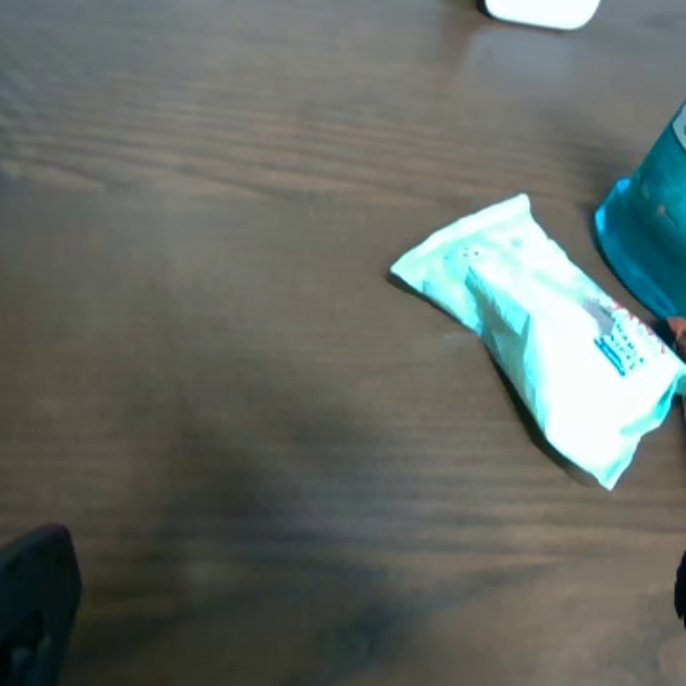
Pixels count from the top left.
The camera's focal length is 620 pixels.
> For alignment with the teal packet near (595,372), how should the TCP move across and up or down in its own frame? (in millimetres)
Right 83 mm; down 38 mm.
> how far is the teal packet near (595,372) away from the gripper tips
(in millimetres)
159 mm.
